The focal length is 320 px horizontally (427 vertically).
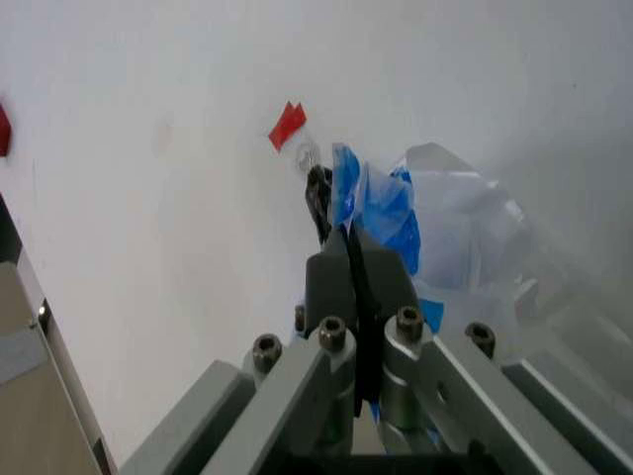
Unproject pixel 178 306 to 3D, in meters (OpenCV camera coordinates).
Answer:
(-0.249, 0.093, 0.603)

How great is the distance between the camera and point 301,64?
41.8 centimetres

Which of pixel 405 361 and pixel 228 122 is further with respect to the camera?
pixel 228 122

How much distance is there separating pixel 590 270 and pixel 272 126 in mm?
379

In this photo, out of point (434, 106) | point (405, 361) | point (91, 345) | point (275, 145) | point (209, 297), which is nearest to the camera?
point (405, 361)

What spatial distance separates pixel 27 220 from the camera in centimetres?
88.7

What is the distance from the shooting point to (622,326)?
0.287 metres

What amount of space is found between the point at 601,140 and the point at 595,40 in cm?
6.5

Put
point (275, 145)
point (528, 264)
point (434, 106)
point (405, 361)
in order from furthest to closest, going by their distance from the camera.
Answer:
point (275, 145), point (434, 106), point (528, 264), point (405, 361)

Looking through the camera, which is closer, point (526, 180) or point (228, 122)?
point (526, 180)

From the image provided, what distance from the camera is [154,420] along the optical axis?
0.684 m

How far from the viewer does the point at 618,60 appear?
0.270 m

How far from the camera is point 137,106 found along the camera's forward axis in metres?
0.598

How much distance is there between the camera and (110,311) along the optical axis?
28.62 inches

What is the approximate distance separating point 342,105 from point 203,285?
0.335 m

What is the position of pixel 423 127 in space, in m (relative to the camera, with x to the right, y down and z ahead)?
(0.124, -0.093, 0.353)

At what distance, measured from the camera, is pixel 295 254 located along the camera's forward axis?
0.458m

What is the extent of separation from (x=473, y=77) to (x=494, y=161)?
0.067 meters

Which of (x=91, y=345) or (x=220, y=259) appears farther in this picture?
(x=91, y=345)

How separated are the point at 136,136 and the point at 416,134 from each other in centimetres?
51.6

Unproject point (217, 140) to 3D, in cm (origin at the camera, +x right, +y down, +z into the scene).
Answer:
(-14.8, -11.7, 50.5)

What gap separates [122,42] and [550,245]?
71.4cm

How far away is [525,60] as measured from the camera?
30.1 cm
